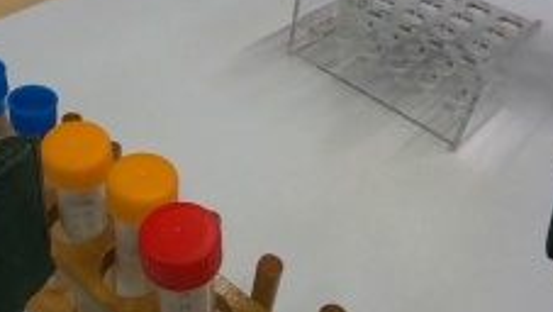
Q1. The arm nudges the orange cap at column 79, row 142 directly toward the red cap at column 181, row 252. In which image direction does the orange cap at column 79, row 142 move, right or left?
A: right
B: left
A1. A

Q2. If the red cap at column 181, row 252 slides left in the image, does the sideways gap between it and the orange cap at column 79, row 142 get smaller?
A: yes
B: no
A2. A

